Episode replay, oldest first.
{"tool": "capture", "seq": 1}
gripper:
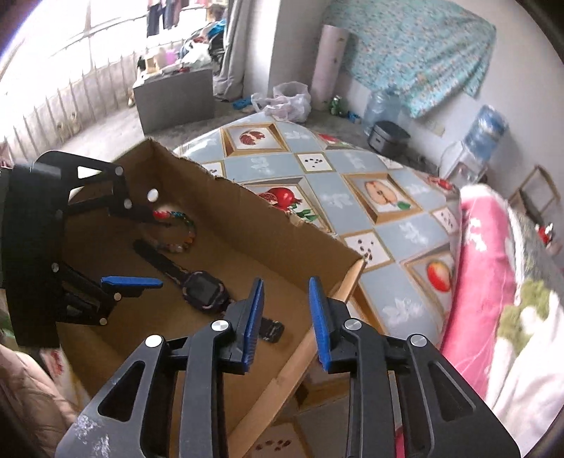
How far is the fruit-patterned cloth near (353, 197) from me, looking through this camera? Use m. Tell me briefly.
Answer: 0.352 m from the camera.
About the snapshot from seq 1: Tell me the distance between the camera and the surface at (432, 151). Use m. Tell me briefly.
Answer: Approximately 1.395 m.
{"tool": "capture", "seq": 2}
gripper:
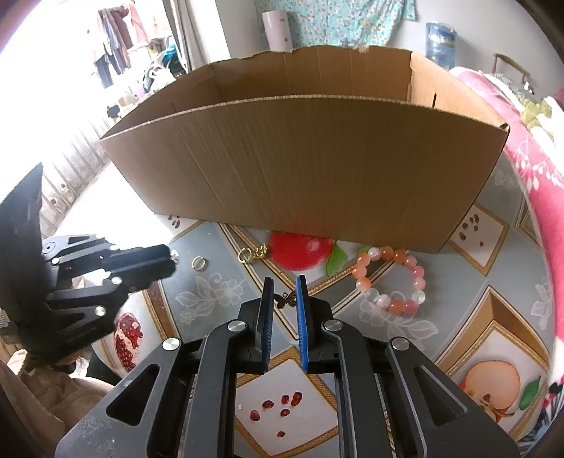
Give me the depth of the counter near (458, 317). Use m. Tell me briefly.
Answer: Somewhere near 0.106 m.
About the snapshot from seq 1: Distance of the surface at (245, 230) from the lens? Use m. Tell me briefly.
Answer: 0.225 m or so.
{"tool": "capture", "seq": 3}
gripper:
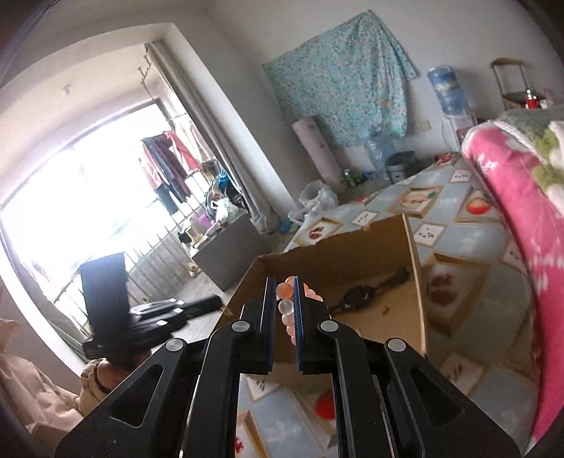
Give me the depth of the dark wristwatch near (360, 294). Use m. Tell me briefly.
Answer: 0.357 m, roughly.
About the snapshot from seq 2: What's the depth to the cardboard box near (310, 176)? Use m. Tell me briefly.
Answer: About 0.113 m.
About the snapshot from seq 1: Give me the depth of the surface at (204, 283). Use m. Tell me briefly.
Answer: Roughly 0.214 m.
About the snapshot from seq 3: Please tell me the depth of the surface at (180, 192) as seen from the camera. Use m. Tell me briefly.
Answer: 2.009 m from the camera.
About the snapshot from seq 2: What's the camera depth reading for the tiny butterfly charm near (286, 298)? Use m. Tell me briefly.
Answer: 0.132 m, roughly.
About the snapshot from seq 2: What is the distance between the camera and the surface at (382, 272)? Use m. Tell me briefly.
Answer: Close to 0.139 m.
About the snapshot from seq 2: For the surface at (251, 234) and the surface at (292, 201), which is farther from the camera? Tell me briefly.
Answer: The more distant is the surface at (251, 234).
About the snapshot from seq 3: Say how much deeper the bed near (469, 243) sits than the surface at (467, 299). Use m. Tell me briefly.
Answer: by 0.059 m
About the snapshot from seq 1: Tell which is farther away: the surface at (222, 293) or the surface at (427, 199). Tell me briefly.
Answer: The surface at (427, 199) is farther.
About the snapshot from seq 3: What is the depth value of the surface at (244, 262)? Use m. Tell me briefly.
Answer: About 1.713 m.
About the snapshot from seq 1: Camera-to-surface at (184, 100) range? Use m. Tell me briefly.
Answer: Its depth is about 1.133 m.
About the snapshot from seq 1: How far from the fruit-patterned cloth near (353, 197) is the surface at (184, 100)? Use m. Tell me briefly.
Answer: Just about 1.377 m.
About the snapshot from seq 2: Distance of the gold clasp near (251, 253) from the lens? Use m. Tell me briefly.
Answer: Looks like 0.168 m.
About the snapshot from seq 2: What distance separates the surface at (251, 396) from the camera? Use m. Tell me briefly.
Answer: Estimated at 0.106 m.
